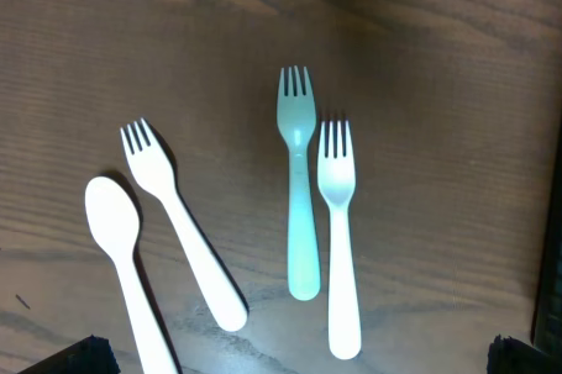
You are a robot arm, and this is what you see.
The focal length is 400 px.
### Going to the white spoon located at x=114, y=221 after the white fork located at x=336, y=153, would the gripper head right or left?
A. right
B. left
B

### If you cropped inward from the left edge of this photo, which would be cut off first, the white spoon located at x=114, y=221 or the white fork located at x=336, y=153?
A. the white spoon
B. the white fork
A

